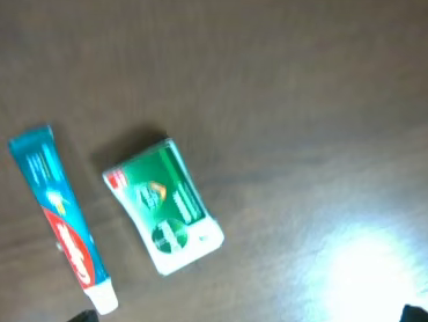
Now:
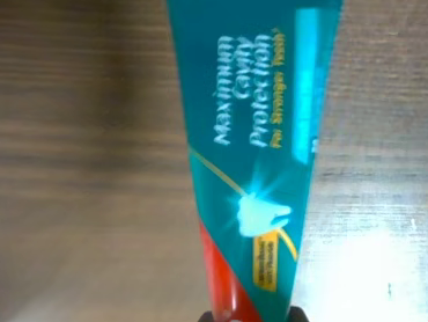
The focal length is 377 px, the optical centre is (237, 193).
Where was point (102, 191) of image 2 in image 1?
[3, 264]
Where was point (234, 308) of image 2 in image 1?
moved
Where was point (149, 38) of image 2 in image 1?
[0, 176]
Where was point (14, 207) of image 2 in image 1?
out of view
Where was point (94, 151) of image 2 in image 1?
out of view
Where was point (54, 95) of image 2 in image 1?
out of view
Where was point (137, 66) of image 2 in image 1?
out of view
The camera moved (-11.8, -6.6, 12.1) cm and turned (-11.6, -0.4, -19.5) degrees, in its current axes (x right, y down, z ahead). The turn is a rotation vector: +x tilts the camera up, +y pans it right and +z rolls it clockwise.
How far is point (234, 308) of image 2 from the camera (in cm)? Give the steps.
Same point in image 1: it moved, so can't triangulate
Depth ≈ 6.8 cm
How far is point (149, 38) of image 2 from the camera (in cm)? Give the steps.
Same point in image 1: (0, 176)
Lens distortion: small
With the camera's turn undone = (0, 176) rotated by (11.6, 0.4, 19.5) degrees = (25, 17)
Shift in x = 25 - 149 = -124 px
Pixels from centre = 25 - 237 = -212 px
Depth = (focal length * move right - pixels from centre * move ahead) / shift = (377 * (-11.8) - (-212) * 12.1) / (-124) = (-4448.6 - (-2565.2)) / (-124) = -1883.4 / (-124) = 15.2 cm
